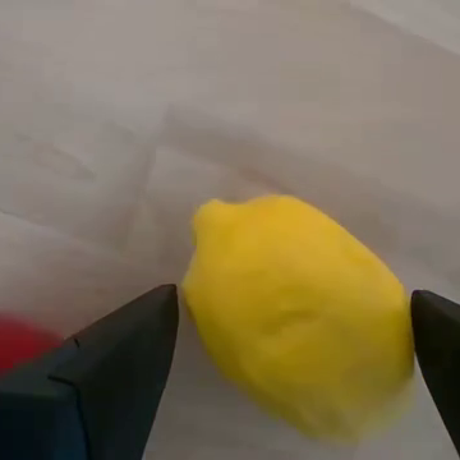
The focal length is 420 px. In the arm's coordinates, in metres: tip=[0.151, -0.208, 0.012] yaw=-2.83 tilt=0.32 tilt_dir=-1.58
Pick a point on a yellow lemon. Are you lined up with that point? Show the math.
Yellow lemon: pixel (297, 313)
Spot straight below the gripper: (299, 301)
Offset right in the image ~ -0.003 m
Offset up in the image ~ 0.000 m
Image right, in the arm's axes = (cos(yaw), sin(yaw)) = (cos(-2.83), sin(-2.83)) = (-0.952, -0.307)
Image up, in the arm's axes = (-sin(yaw), cos(yaw)) = (0.307, -0.952)
Move = offset right * image right + offset up * image up = -0.003 * (-0.952, -0.307) + 0.000 * (0.307, -0.952) = (0.003, 0.001) m
New position = tip + move = (0.151, -0.208) + (0.003, 0.001) = (0.154, -0.207) m
Distance to move = sqrt(0.003**2 + 0.001**2) = 0.003 m
Lined up (within 0.02 m)? 0.003 < 0.02, so yes
